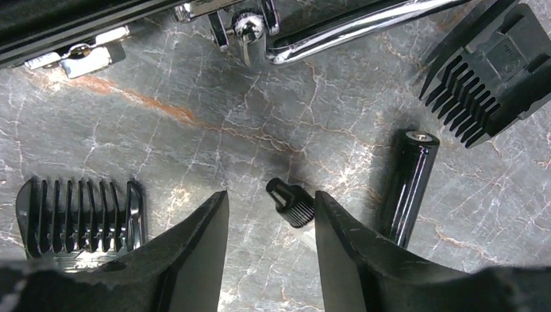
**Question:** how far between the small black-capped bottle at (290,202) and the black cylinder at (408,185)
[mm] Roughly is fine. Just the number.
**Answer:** 54

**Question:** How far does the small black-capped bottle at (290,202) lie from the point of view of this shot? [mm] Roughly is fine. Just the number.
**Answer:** 156

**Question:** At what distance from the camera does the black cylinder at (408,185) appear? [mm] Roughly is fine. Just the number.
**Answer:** 156

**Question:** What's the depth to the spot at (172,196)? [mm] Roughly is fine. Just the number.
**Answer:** 155

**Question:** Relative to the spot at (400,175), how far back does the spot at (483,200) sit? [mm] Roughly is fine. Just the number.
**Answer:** 33

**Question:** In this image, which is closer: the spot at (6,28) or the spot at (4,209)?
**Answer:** spot at (6,28)

